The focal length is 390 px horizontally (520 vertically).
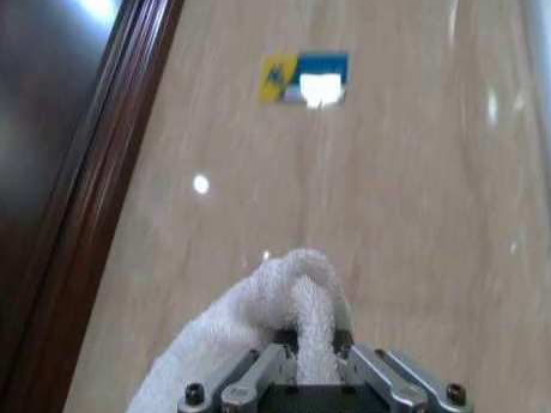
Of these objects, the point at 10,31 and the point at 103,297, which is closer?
the point at 103,297

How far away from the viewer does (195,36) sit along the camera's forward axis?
626 mm

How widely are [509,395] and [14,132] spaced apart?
0.836 m

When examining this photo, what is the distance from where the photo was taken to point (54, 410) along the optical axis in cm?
42.8

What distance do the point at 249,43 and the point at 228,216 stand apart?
22.2 centimetres

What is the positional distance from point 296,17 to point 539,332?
44.2 cm

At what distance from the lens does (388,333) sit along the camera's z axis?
0.385 metres

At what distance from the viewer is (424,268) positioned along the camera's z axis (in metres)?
0.401

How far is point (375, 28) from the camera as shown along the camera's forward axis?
0.546 meters

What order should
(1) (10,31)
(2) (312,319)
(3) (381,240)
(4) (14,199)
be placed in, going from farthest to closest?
(1) (10,31)
(4) (14,199)
(3) (381,240)
(2) (312,319)

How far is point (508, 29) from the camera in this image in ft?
1.623

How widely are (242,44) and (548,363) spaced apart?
48.6 centimetres

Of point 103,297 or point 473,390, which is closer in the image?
point 473,390

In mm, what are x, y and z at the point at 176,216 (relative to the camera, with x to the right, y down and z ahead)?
(-124, 9, 497)

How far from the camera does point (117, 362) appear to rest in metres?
0.438

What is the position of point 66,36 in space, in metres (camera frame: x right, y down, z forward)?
(-0.429, -0.263, 0.819)

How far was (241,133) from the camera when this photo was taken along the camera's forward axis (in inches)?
20.68

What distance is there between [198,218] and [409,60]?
316mm

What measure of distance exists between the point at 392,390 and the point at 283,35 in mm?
510

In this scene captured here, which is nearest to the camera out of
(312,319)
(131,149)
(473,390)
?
(312,319)

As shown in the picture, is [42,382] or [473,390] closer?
[473,390]

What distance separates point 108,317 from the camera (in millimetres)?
463

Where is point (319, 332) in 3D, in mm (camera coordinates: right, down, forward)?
(21, 44, 182)
